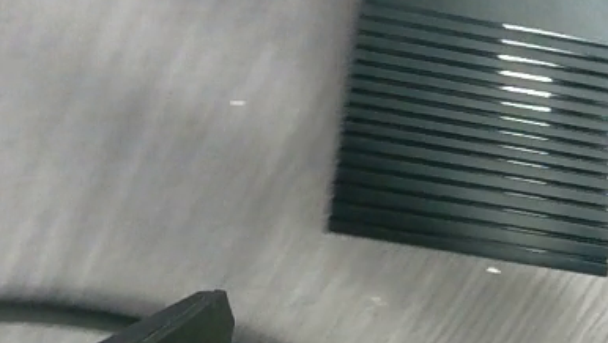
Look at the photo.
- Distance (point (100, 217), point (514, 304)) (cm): 11.1
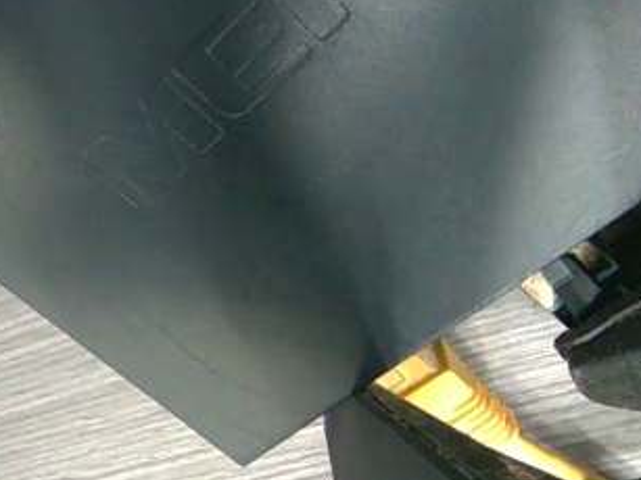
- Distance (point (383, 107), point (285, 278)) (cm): 2.8
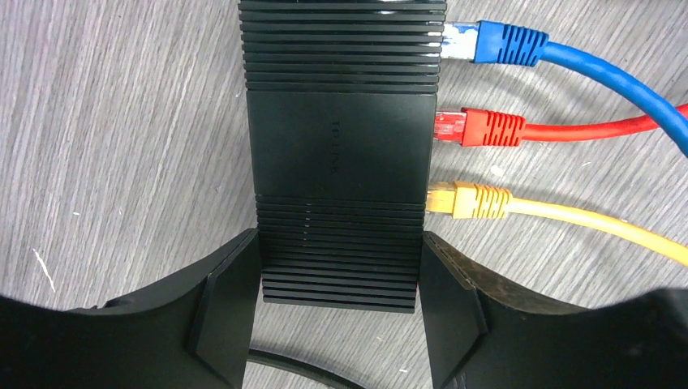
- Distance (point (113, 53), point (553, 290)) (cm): 23.3
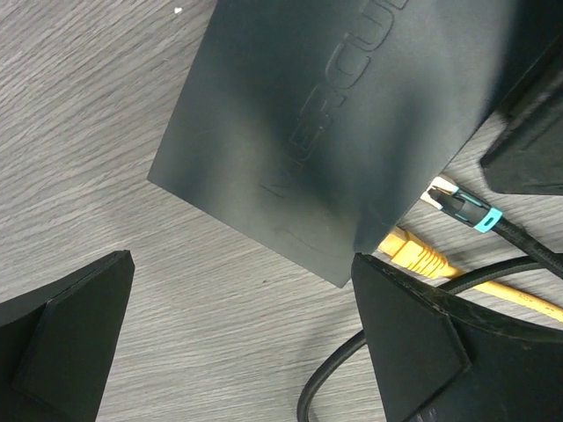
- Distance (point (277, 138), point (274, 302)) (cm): 10.4
